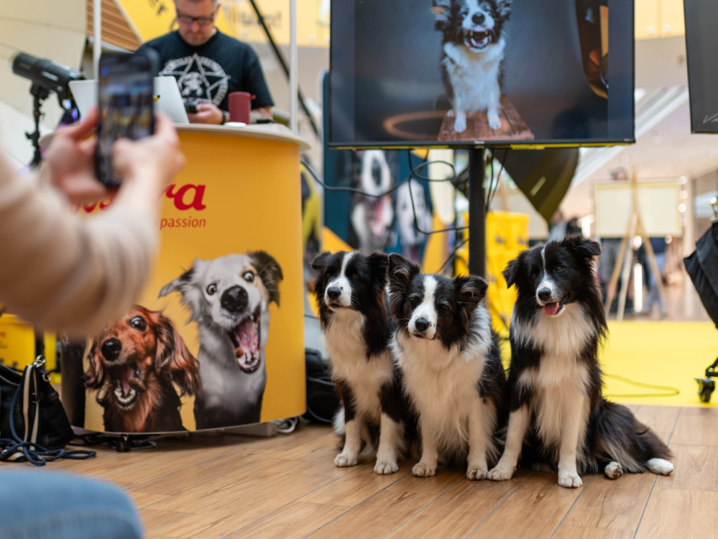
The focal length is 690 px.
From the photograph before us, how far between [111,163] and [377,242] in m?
5.79

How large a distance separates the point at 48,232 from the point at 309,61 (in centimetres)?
889

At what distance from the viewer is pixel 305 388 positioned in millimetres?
3309

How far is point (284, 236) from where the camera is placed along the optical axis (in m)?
3.10

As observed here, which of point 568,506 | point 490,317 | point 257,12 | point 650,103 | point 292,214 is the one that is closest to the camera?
point 568,506

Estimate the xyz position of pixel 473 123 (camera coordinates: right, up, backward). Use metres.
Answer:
(0.51, 0.65, -3.07)

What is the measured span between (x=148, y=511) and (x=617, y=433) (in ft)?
5.44

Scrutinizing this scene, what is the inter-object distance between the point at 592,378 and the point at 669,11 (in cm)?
699

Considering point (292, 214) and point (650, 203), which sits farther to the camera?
point (650, 203)

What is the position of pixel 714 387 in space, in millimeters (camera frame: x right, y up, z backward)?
(1981, -659, -3837)

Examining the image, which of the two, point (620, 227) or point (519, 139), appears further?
point (620, 227)

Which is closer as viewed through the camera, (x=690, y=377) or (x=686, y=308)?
(x=690, y=377)

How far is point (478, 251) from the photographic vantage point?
3.32 metres

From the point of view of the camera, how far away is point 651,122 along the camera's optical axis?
1220 centimetres

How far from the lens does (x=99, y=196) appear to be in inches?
29.1

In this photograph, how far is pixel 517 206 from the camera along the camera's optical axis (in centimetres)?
1394

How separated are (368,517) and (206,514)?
49 centimetres

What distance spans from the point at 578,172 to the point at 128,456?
15.2m

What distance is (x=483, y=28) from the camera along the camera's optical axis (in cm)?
306

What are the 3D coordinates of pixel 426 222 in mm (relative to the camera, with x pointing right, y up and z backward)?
(721, 497, -7339)

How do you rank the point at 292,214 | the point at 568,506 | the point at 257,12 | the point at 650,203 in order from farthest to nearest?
the point at 650,203 > the point at 257,12 > the point at 292,214 > the point at 568,506

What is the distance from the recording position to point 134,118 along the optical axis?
716mm

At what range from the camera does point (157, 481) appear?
2.44 metres
